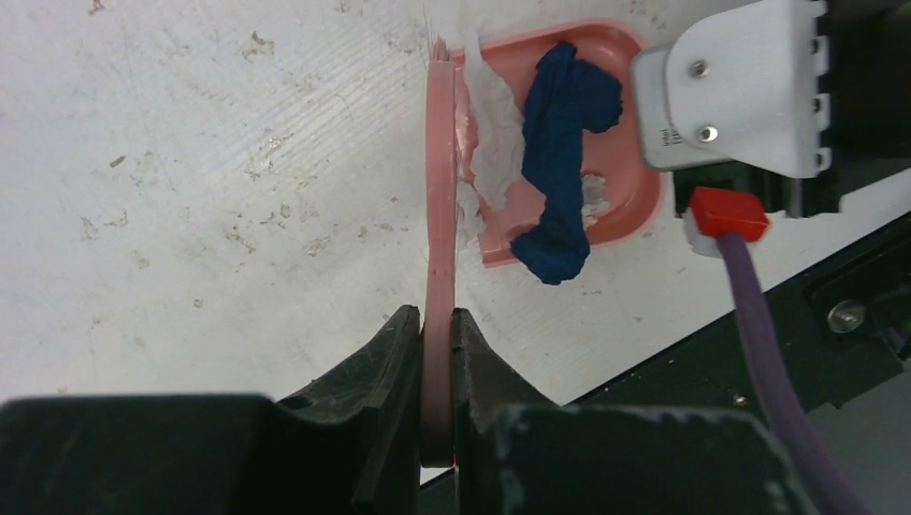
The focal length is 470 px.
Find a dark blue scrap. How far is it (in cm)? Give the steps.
Pixel: (574, 96)
Edge pixels: (535, 274), (584, 60)
Size in the image = √((584 − 535)² + (274 − 60)²) = 220 px
True size ≈ 14.3 cm
Depth = focal length × true size ÷ size in the image = 470 × 14.3 ÷ 220 = 30.6 cm
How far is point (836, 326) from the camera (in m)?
0.377
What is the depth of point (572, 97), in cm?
29.1
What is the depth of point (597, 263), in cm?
35.2
